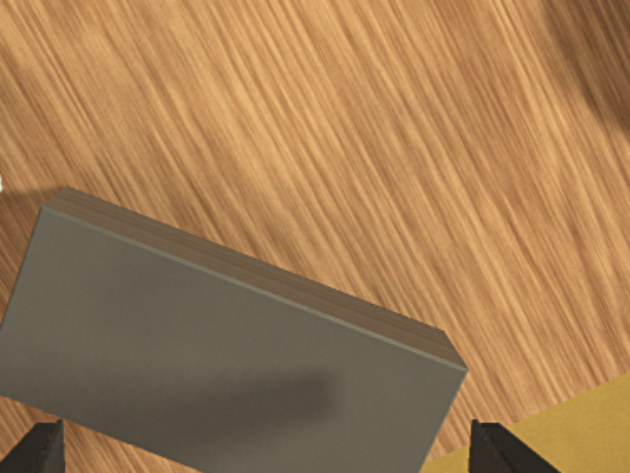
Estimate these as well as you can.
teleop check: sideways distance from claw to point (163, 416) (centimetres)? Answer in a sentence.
The side-to-side move that centers the gripper on point (163, 416) is 2.2 centimetres to the left.

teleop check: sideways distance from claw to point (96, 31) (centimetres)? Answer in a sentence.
The side-to-side move that centers the gripper on point (96, 31) is 3.9 centimetres to the left.

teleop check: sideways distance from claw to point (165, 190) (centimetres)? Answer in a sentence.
The side-to-side move that centers the gripper on point (165, 190) is 2.2 centimetres to the left.

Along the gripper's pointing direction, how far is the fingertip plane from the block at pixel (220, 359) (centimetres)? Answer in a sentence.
Depth-wise, along the approach, the block at pixel (220, 359) lies in front of the fingers by 3.4 centimetres.

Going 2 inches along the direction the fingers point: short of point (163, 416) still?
No

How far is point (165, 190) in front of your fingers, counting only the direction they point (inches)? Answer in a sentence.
The forward offset of point (165, 190) from the gripper's fingertips along the tool axis is 2.5 inches.

